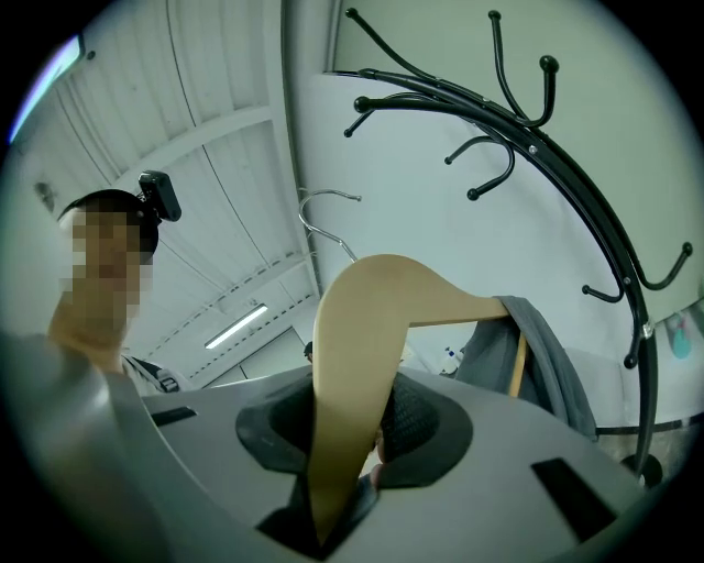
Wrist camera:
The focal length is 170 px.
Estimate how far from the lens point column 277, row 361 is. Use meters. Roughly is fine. Measured from the camera, point column 277, row 361 is 3.60 metres away.
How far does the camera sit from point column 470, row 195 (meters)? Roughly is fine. The camera is separated from point column 470, row 195 by 0.22 metres.
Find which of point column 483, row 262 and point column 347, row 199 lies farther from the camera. Of point column 483, row 262 and point column 347, row 199, the more remote from the camera is point column 347, row 199.
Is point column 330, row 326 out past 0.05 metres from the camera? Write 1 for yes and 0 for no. 1
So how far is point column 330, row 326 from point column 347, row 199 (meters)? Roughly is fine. A straight line from point column 330, row 326 to point column 347, row 199 would be 1.13 metres long.
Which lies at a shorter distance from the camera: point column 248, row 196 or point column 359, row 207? Looking at point column 248, row 196 and point column 359, row 207, the camera sits closer to point column 359, row 207.
